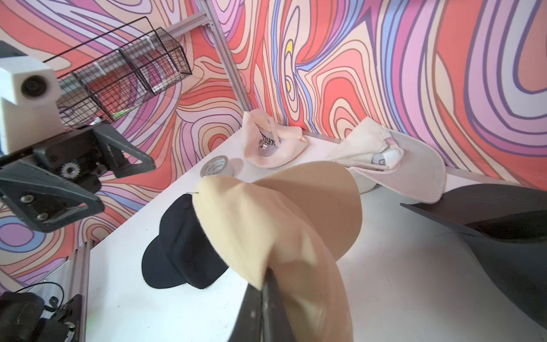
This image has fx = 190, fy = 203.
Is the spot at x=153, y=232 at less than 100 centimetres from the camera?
Yes
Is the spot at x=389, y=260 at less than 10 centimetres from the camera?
No
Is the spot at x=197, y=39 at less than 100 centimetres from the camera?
Yes
